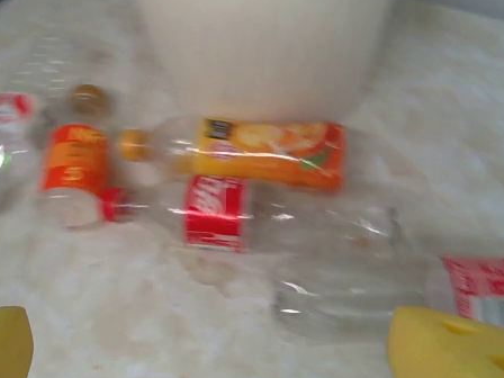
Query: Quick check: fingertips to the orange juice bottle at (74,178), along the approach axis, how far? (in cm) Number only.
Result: 26
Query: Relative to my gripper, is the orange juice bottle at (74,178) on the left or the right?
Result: left
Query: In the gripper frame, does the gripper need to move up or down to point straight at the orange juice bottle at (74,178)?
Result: down
